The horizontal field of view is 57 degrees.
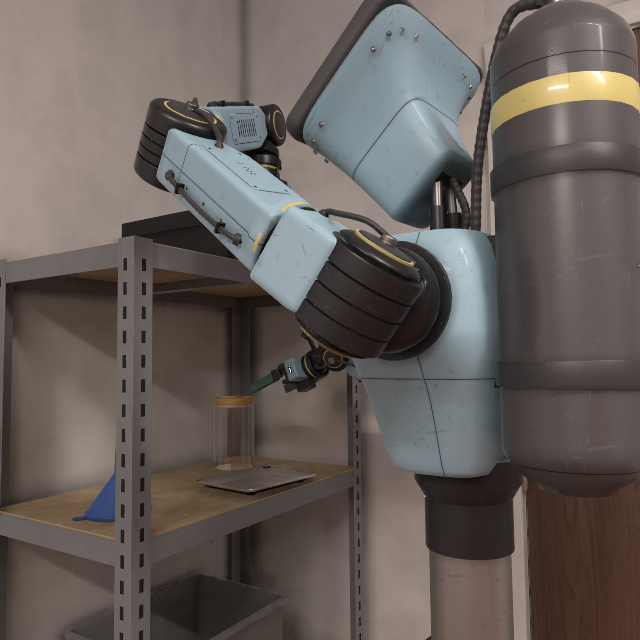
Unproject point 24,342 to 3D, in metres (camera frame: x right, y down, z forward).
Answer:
(-0.598, 0.046, 1.191)

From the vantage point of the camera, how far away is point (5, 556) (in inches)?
44.20

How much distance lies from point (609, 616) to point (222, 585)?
2.926ft

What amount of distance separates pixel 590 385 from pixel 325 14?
1.490 metres

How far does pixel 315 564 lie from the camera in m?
1.597

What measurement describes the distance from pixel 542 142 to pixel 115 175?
1109 mm

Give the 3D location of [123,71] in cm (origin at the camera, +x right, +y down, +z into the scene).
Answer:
(-47.8, -60.5, 143.3)

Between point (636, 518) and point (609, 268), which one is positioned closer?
point (609, 268)

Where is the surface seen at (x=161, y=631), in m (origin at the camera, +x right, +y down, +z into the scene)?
(-0.384, 0.756, 1.429)

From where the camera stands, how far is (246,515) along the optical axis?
111.5cm

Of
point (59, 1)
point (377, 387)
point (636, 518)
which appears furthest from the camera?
point (59, 1)

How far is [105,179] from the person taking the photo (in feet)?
4.510

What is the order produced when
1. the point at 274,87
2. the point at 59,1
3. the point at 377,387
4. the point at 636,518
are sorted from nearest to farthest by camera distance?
the point at 377,387
the point at 636,518
the point at 59,1
the point at 274,87

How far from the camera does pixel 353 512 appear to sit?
149.4 cm

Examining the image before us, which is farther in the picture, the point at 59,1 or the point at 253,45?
the point at 253,45

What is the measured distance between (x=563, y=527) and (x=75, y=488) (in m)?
1.057

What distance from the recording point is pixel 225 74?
1.752m

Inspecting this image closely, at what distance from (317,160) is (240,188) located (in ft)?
3.700

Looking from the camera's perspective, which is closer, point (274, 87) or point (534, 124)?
point (534, 124)

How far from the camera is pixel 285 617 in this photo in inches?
64.62

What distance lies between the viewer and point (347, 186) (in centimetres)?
160.1

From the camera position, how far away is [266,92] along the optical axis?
1.772 m

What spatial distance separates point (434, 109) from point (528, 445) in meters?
0.441
